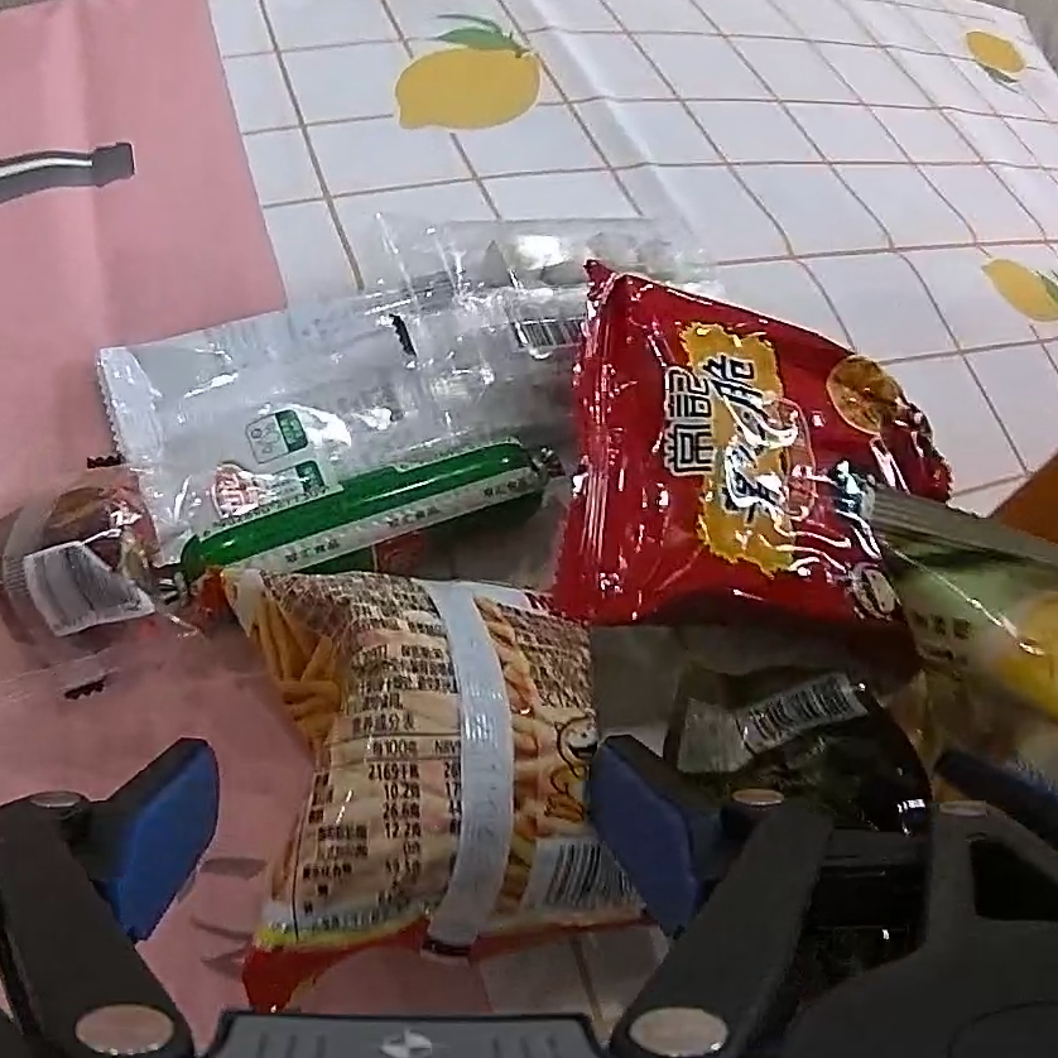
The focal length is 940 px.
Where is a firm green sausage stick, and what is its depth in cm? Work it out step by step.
Position in the image: (364, 511)
Edge pixels: (182, 577), (544, 454)
Size in the image = √((544 - 182)² + (577 - 454)²) = 382 px
Actual size ≈ 8.7 cm
Distance from the camera = focal length × actual size / size in the image = 940 × 8.7 / 382 = 21.4 cm
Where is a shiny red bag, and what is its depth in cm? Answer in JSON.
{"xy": [730, 474], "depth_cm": 20.2}
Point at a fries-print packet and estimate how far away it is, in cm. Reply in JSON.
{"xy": [465, 739], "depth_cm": 15.4}
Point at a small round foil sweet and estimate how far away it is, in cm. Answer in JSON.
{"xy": [67, 556], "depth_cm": 17.2}
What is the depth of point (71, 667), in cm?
20.2
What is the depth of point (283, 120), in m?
0.296
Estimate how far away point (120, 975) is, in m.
0.067
